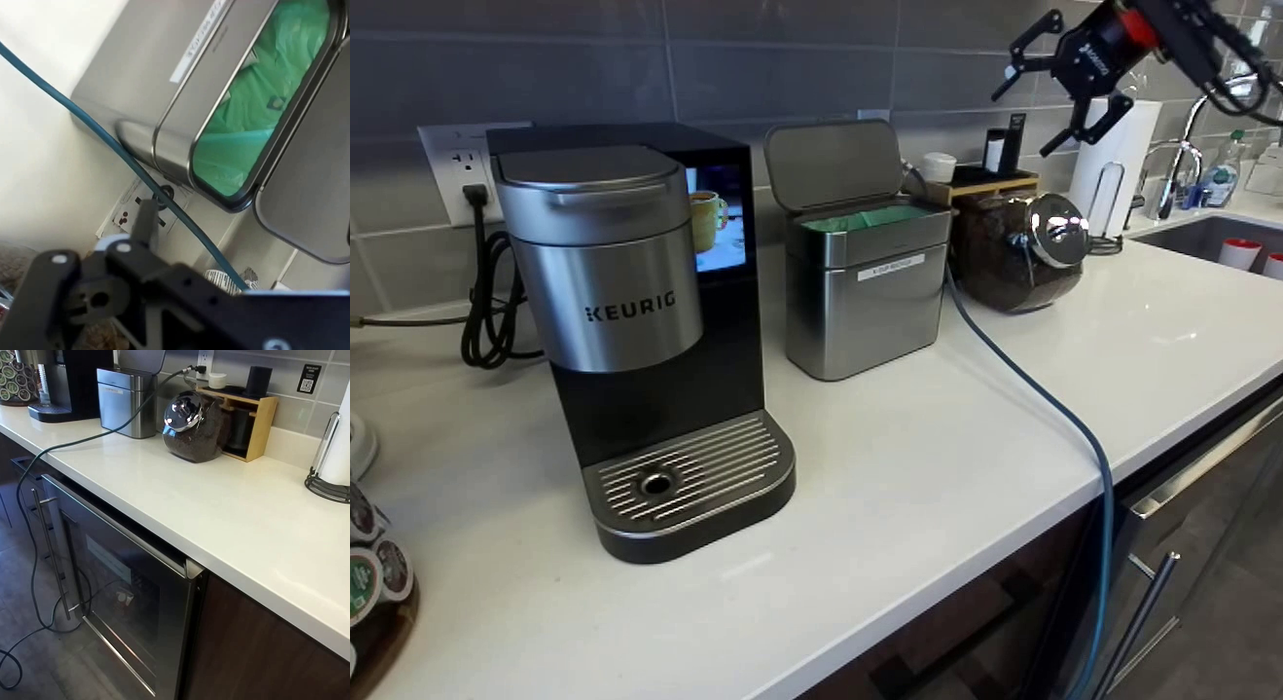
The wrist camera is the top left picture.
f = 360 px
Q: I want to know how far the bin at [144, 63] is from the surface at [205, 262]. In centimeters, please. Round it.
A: roughly 31 cm
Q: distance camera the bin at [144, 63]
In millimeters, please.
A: roughly 353 mm
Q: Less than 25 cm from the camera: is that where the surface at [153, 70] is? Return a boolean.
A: false
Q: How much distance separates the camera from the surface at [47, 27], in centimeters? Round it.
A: roughly 38 cm
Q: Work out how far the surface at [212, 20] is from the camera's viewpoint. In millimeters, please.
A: roughly 315 mm
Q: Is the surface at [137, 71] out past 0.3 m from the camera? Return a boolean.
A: true
